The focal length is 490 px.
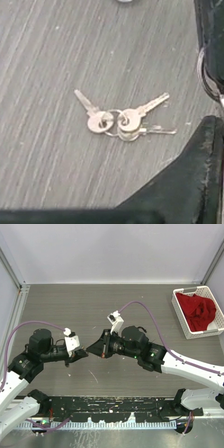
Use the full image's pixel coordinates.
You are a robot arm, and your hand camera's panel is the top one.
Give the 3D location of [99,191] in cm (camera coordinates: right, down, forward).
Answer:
(-0.7, 5.7, 36.9)

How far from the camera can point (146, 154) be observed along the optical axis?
365 millimetres

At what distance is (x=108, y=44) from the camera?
15.62 inches

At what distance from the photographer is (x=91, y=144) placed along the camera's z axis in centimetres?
38.0

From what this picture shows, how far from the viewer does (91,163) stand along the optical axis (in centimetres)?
37.6

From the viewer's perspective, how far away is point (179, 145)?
1.177ft

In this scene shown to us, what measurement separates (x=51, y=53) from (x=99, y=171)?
0.106 meters

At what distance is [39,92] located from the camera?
15.89 inches

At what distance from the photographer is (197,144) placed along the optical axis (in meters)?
0.118

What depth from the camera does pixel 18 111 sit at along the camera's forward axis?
1.328 feet

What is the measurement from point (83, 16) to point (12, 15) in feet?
0.202

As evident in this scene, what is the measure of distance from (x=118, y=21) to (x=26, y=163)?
13.0 cm

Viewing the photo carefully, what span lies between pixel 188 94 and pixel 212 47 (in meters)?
0.280

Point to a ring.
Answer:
[203,74]

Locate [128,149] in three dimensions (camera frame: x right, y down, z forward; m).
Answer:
(0.014, 0.027, 0.370)
